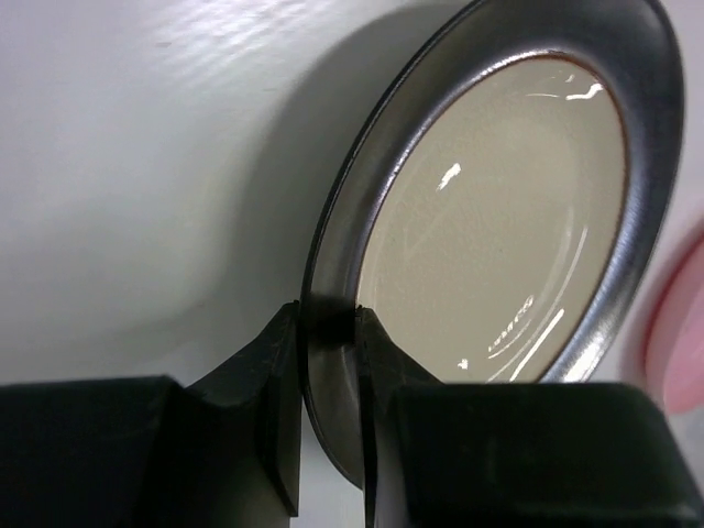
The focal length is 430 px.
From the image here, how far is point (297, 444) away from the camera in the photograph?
0.132m

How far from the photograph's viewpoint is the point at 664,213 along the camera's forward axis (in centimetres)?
23.6

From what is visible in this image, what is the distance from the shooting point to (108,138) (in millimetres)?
113

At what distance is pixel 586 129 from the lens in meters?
0.192

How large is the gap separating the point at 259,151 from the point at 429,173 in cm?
6.1

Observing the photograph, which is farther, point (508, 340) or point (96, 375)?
point (508, 340)

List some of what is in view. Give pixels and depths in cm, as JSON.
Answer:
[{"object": "dark-rimmed plate", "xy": [495, 208], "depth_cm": 18.7}]

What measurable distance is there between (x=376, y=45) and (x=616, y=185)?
15.2 centimetres

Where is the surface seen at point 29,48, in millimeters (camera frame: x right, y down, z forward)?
(-76, -50, 99)

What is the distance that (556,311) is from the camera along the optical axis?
23.9cm

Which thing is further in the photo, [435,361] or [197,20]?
[435,361]

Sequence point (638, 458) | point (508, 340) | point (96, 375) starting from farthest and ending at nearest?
point (508, 340) > point (96, 375) > point (638, 458)

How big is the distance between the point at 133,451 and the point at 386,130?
0.114 meters

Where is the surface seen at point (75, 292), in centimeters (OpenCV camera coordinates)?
(-8.0, 0.8, 12.2)

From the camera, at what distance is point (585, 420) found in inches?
1.31

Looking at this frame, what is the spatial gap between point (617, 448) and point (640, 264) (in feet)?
0.844

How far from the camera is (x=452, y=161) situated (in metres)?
0.161

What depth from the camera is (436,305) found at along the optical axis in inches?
7.51
